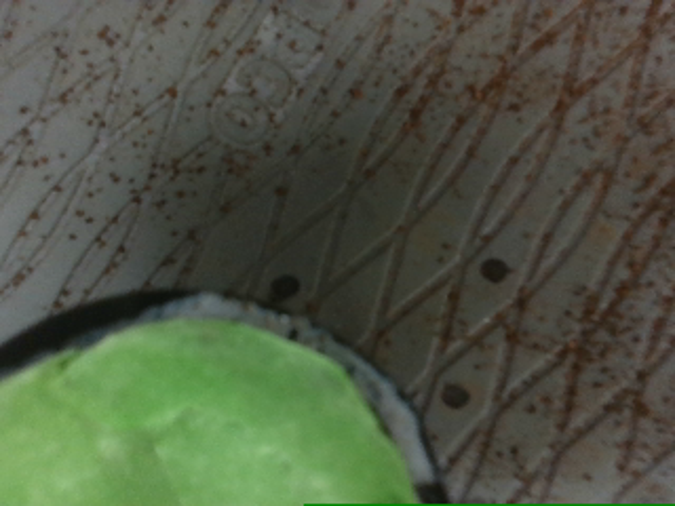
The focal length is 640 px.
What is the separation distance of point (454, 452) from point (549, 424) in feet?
0.046

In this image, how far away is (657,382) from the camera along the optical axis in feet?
0.302

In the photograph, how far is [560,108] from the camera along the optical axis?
0.316 ft

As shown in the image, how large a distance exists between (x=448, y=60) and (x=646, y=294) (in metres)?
0.045

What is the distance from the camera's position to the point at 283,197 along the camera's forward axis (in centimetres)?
9.6

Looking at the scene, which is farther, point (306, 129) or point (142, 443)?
point (306, 129)

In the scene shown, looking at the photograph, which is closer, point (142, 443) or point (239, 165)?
point (142, 443)

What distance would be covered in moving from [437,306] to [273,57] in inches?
1.76

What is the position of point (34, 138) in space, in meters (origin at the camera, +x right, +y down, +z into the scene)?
(-0.047, -0.017, 0.097)

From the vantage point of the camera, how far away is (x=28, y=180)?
97 millimetres

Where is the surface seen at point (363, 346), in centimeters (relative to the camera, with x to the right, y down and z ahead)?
(0.2, 1.4, 9.4)

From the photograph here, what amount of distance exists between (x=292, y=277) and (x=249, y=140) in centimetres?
2.2

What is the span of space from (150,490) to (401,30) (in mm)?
72

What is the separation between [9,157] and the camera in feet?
0.318

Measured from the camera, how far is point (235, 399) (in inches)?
2.30

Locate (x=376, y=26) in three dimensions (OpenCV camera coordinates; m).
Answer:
(0.004, -0.034, 0.098)

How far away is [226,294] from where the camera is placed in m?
0.095

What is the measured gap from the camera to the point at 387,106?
0.318 feet

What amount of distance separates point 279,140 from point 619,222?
0.168ft

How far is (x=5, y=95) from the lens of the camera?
98 mm
